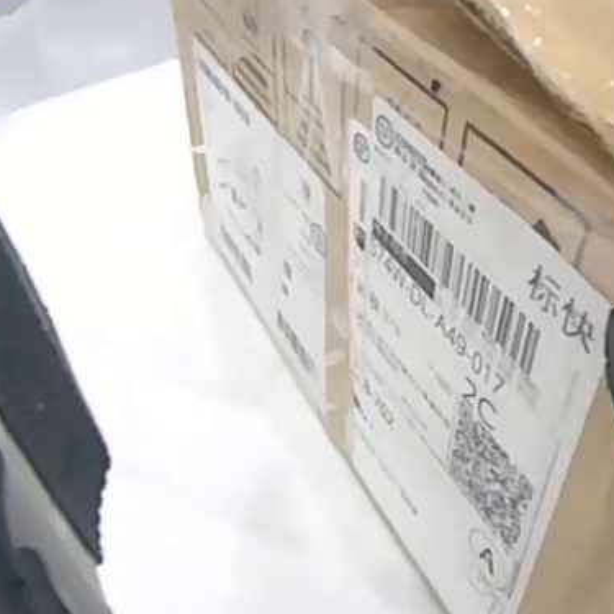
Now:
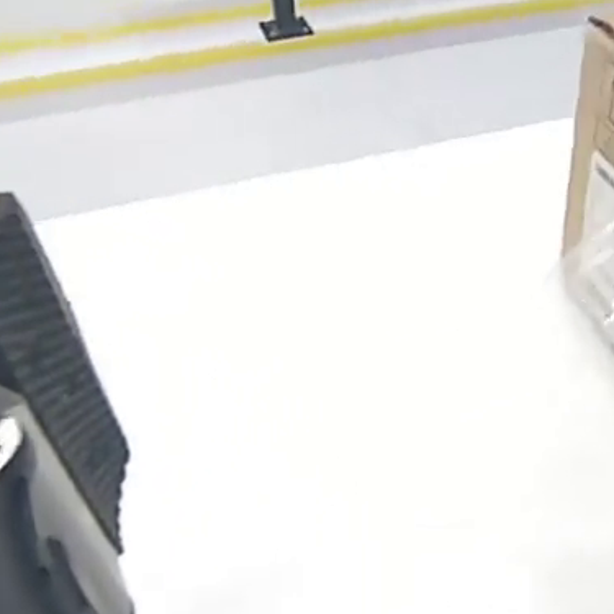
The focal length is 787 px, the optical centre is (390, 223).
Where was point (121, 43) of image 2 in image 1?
out of view
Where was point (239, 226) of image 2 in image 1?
out of view
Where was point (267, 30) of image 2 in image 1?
out of view
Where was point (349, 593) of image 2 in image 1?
out of view
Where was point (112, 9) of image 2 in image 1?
out of view
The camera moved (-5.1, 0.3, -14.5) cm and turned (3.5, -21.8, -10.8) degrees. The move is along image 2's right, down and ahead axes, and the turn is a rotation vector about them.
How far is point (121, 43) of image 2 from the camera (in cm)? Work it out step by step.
Match in image 1: out of view, so can't triangulate
Depth ≈ 220.4 cm
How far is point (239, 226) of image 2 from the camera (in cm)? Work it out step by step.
Match in image 1: out of view, so can't triangulate
Depth ≈ 52.7 cm
